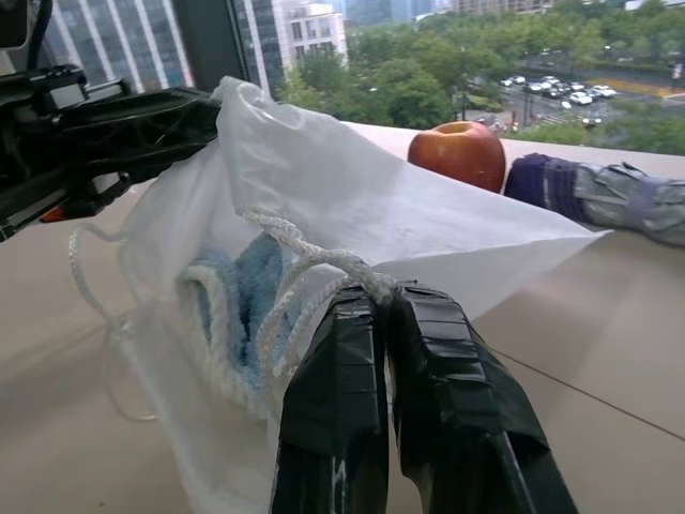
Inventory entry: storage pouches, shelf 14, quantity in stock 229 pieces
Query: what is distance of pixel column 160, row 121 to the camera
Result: 167 mm
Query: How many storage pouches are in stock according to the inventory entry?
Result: 229 pieces
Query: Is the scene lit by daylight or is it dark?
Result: It is lit by soft daylight coming through the window.
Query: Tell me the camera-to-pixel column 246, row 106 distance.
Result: 147 mm
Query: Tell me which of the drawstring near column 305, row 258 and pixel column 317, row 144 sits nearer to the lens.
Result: the drawstring near column 305, row 258
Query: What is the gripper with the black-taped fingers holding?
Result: a white cord
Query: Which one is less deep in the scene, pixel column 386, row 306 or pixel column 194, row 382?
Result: pixel column 386, row 306
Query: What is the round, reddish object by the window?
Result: an apple
